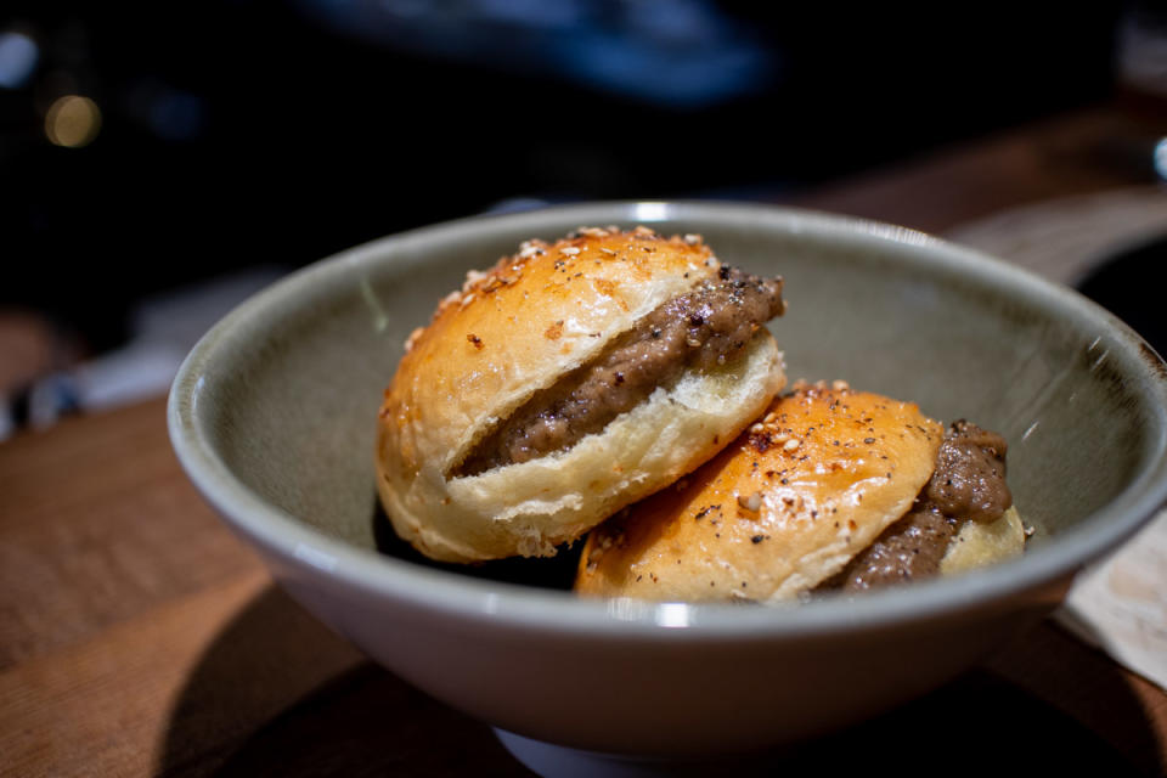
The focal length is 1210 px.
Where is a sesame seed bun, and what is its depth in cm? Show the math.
Location: (783, 506)
Edge pixels: (579, 568), (936, 455)
Size in the image = √((936 - 579)² + (568 - 455)²) = 374 px
Actual size ≈ 5.4 cm
Depth = focal length × actual size / size in the image = 1210 × 5.4 / 374 = 17.5 cm
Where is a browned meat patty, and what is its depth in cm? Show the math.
Location: (633, 367)
Edge pixels: (456, 474), (779, 280)
Size in the image = √((779 - 456)² + (474 - 280)²) = 377 px
Actual size ≈ 5.7 cm
Depth = focal length × actual size / size in the image = 1210 × 5.7 / 377 = 18.3 cm
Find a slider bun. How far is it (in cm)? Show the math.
Location: (528, 360)
Edge pixels: (382, 499), (717, 269)
Size in the image = √((717 - 382)² + (499 - 269)²) = 406 px
Actual size ≈ 6.1 cm
Depth = focal length × actual size / size in the image = 1210 × 6.1 / 406 = 18.2 cm
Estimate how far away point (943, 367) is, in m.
0.219
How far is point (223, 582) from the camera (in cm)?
21.9
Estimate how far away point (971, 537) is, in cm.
17.4
